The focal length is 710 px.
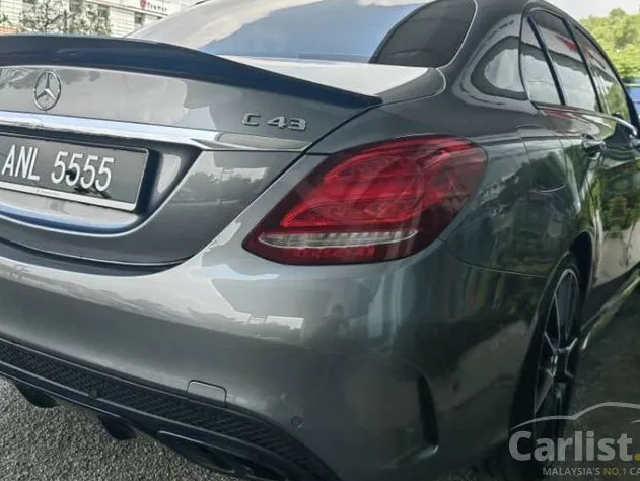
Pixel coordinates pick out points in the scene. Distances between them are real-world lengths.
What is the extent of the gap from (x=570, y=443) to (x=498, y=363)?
115 centimetres

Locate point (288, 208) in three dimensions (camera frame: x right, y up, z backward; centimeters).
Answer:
(-6, 6, -141)

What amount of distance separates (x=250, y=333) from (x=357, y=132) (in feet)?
1.51

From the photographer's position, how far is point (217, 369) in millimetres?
1410

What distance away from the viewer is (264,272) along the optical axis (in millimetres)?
1388

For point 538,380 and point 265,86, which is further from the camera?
point 538,380

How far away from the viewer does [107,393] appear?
1.55 meters

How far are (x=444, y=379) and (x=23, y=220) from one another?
3.41 ft

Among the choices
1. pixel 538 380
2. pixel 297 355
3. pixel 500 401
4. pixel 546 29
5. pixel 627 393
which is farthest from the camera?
pixel 627 393

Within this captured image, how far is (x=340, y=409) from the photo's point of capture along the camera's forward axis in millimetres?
1399

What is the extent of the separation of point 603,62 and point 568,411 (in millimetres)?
1798

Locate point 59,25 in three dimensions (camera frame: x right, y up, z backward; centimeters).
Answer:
(-1482, 1220, -3907)

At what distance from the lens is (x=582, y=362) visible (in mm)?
3423

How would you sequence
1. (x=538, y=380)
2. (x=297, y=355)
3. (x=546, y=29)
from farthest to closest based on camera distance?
(x=546, y=29)
(x=538, y=380)
(x=297, y=355)

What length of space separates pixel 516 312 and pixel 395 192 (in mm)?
520

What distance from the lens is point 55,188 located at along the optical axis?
164 cm

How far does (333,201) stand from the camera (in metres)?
1.42

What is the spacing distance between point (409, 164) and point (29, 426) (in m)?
1.67

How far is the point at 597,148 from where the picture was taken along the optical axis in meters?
2.58

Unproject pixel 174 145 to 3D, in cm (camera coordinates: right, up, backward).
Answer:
(-31, 20, -148)

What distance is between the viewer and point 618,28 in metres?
60.6

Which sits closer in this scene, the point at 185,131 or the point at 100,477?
the point at 185,131

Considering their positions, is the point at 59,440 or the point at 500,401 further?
the point at 59,440
